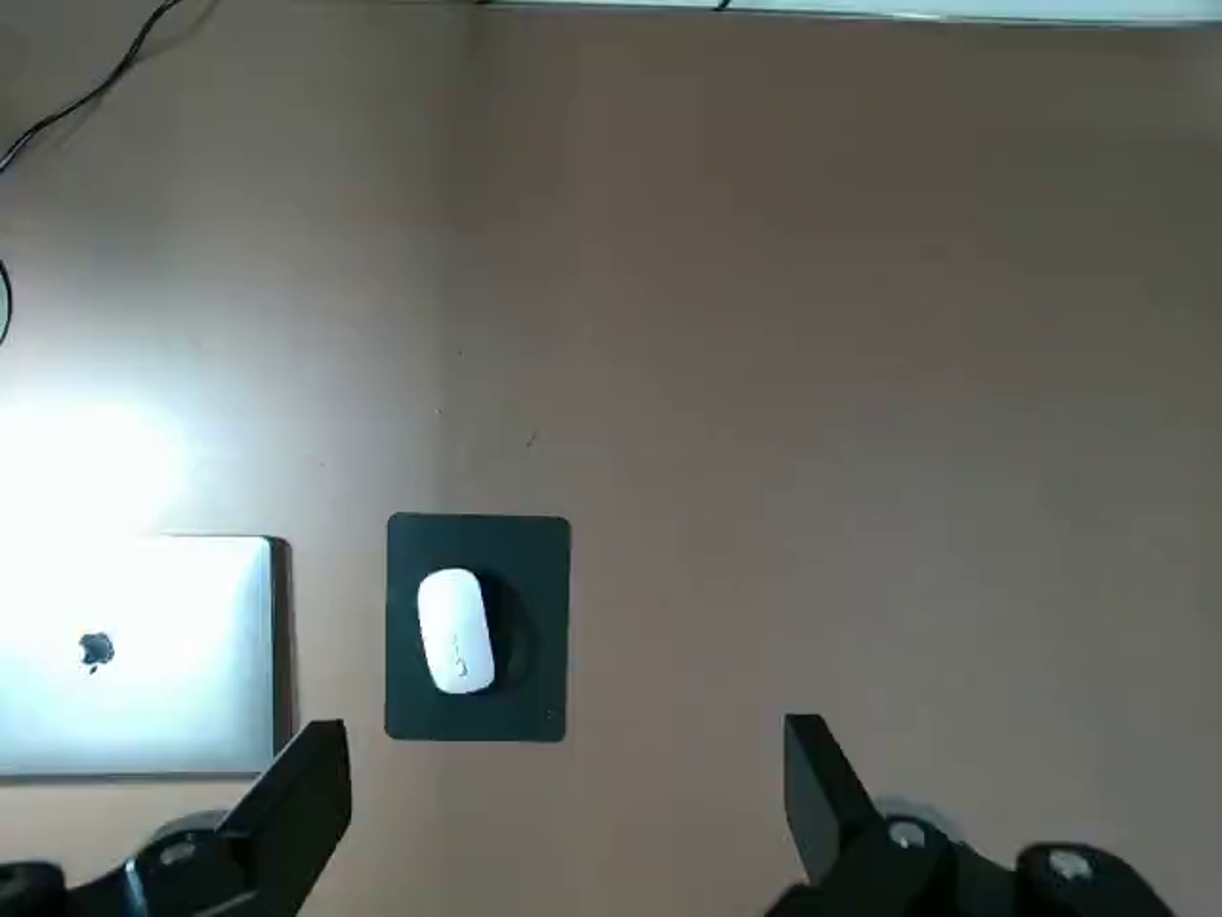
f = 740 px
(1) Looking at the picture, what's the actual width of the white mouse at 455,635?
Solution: 5.6 cm.
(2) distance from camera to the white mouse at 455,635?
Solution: 63.7 cm.
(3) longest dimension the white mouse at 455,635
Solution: 10.9 cm.
